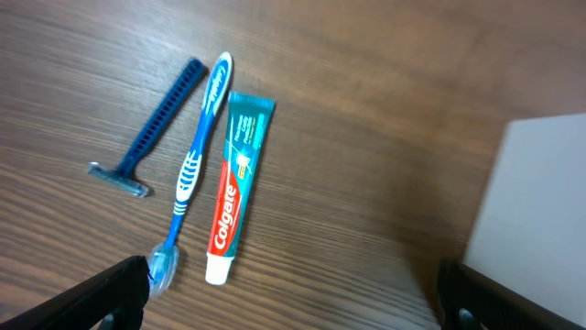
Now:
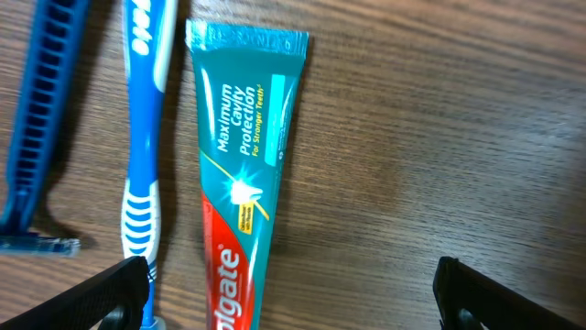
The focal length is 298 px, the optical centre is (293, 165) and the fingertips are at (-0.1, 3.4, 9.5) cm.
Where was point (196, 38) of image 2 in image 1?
[232, 98]
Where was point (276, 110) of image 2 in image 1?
[259, 127]
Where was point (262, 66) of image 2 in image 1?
[255, 110]
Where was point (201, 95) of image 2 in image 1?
[231, 118]
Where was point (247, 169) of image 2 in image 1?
[245, 149]
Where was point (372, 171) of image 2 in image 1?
[298, 161]
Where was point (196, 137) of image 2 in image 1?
[223, 137]
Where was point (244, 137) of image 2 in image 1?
[245, 136]
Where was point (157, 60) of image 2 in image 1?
[216, 103]
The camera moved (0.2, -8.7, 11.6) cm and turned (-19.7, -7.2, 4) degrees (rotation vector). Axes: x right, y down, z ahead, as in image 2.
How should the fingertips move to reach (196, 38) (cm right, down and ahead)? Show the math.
Same point in image 1: (232, 98)
Lens distortion: small
Corrected for the turn = (232, 98) rotated by (19.7, 7.2, -4) degrees = (255, -17)
Shift in x = 255 - 196 = 59 px
Pixels from centre = 255 - 293 = -38 px
Depth = (focal length × move right - pixels from centre × move ahead) / shift = (298 × 0.2 - (-38) × 11.6) / 59 = (59.6 - (-440.8)) / 59 = 500.4 / 59 = 8.5 cm
Right of the camera = (x - centre x) × depth / focal length = (196 - 293) × 8.5 / 298 = -2.8 cm
Down from the camera = (y - centre y) × depth / focal length = (38 - 165) × 8.5 / 298 = -3.6 cm
From the fingertips = (right, down, depth) - fingertips = (-2.8, -3.6, 8.5) - (-0.1, 3.4, 9.5) = (-2.7, -7.0, -1.0) cm
Between the fingers? no
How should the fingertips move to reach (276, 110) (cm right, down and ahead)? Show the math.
Same point in image 1: (259, 127)
Lens distortion: small
Corrected for the turn = (259, 127) rotated by (19.7, 7.2, -4) degrees = (289, 16)
Shift in y = 16 - 110 = -94 px
Pixels from centre = 16 - 165 = -149 px
Depth = (focal length × move down - pixels from centre × move ahead) / shift = (298 × (-8.7) - (-149) × 11.6) / (-94) = (-2592.6 - (-1728.4)) / (-94) = -864.2 / (-94) = 9.2 cm
Right of the camera = (x - centre x) × depth / focal length = (276 - 293) × 9.2 / 298 = -0.5 cm
Down from the camera = (y - centre y) × depth / focal length = (110 - 165) × 9.2 / 298 = -1.7 cm
From the fingertips = (right, down, depth) - fingertips = (-0.5, -1.7, 9.2) - (-0.1, 3.4, 9.5) = (-0.4, -5.1, -0.3) cm
Between the fingers? no
